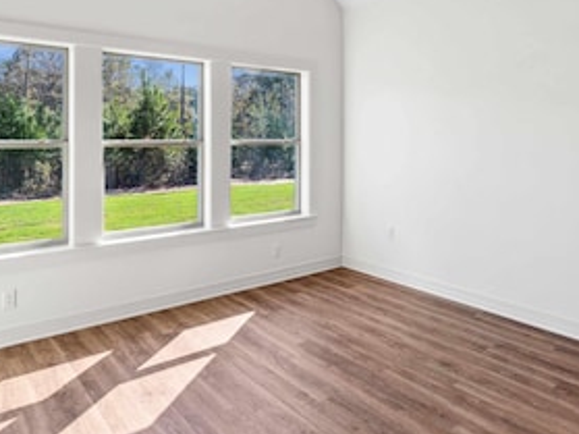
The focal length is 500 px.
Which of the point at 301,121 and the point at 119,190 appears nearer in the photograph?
the point at 119,190

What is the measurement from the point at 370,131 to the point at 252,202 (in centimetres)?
138

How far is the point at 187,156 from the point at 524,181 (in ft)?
9.24

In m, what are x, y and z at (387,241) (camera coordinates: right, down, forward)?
(0.99, 0.20, 4.96)

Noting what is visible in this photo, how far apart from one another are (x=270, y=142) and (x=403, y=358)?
2.47 meters

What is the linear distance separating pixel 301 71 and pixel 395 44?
3.19 feet

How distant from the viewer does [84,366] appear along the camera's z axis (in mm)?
3390

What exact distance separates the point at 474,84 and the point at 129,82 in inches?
111

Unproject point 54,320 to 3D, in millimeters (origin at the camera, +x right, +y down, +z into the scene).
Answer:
(-1625, 683, 3873)

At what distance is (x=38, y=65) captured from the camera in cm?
366

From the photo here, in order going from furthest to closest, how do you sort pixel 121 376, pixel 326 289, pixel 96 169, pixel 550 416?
pixel 326 289 > pixel 96 169 > pixel 121 376 > pixel 550 416

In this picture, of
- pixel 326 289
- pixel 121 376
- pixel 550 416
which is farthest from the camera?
pixel 326 289

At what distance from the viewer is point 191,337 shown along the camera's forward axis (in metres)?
3.77

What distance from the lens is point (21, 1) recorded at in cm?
342

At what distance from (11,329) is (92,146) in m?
1.33

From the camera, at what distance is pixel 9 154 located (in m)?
3.68

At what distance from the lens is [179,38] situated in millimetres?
4108

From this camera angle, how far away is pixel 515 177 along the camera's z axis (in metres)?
3.77

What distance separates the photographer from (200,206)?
182 inches

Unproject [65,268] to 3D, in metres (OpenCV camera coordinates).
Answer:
(-1.58, 0.33, 3.88)

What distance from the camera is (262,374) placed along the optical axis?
3.21 m

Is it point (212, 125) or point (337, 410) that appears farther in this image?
point (212, 125)
